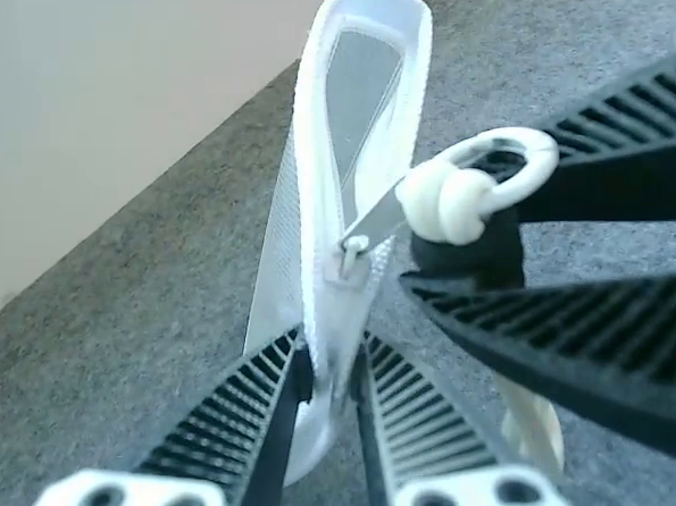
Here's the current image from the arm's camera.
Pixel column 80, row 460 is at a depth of 31.7 cm.
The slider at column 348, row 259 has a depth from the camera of 12.8 cm.
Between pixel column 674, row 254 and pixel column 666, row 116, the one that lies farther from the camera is pixel column 674, row 254.
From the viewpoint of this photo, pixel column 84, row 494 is 7.6 cm away.
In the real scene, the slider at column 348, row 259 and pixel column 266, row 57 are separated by 43.9 cm, point to point.
